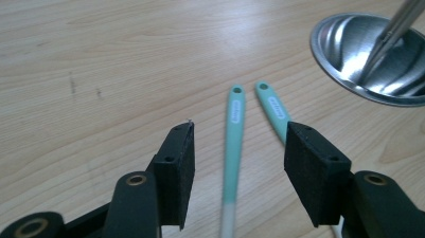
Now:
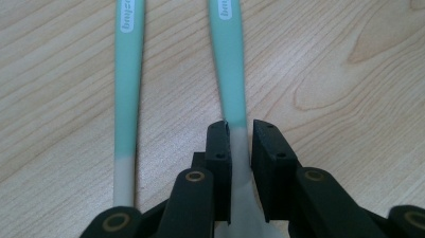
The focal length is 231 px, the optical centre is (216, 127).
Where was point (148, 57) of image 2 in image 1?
[246, 140]
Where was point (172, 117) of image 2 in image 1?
[259, 182]
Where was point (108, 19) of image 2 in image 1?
[220, 112]
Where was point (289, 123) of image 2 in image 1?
hidden
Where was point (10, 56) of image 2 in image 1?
[158, 127]
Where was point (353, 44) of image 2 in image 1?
[382, 150]
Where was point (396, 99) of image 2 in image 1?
[418, 194]
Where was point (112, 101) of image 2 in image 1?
[220, 164]
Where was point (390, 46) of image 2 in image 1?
[409, 155]
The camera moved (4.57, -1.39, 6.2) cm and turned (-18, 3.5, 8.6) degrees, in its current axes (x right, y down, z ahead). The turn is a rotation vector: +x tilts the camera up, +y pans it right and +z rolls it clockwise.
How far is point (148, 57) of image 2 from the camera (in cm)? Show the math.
Match in image 1: (246, 140)
Lens distortion: small
With the camera's turn undone = (246, 140) rotated by (18, -3.5, -8.6) degrees = (229, 63)
Disparity in x = 229 - 148 = 81 px
Pixels from centre = 229 - 216 = 13 px
Depth = (focal length × move right - pixels from centre × move ahead) / disparity = (231 × 4.57 - 13 × 6.2) / 81 = (1055.67 - 80.6) / 81 = 975.07 / 81 = 12.0 cm
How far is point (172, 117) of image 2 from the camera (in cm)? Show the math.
Match in image 1: (259, 182)
Lens distortion: small
With the camera's turn undone = (259, 182) rotated by (18, -3.5, -8.6) degrees = (246, 103)
Disparity in x = 246 - 172 = 74 px
Pixels from centre = 246 - 216 = 30 px
Depth = (focal length × move right - pixels from centre × move ahead) / disparity = (231 × 4.57 - 30 × 6.2) / 74 = (1055.67 - 186) / 74 = 869.67 / 74 = 11.8 cm
